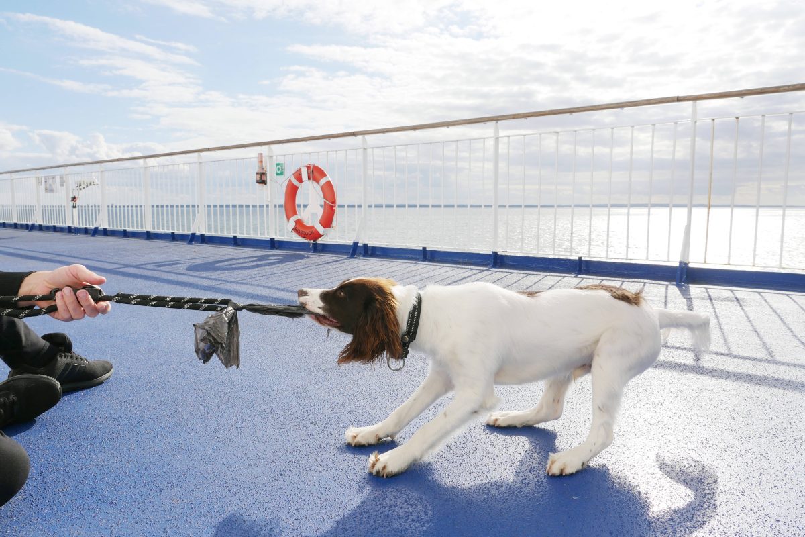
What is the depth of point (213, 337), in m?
1.32
